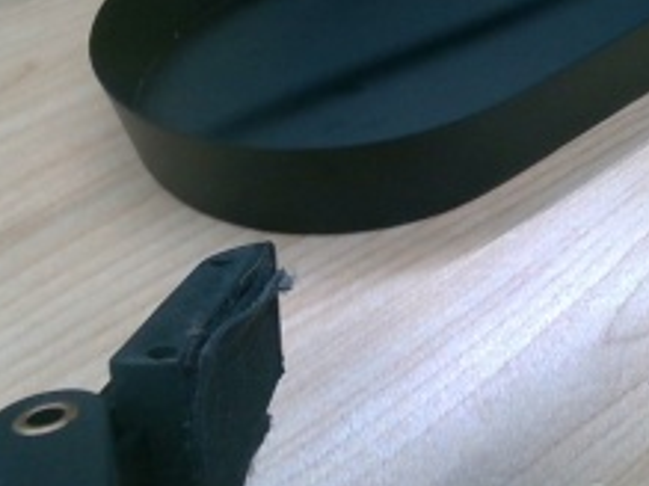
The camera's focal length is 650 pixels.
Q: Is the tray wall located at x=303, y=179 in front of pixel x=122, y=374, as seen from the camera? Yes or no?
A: No.
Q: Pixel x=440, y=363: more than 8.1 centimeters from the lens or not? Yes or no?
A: Yes.
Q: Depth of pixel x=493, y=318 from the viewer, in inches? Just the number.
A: 5.9
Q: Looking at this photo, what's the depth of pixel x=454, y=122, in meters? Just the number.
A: 0.153
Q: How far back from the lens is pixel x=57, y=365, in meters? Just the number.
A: 0.163
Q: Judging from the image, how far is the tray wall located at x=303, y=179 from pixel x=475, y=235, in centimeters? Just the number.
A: 4.7
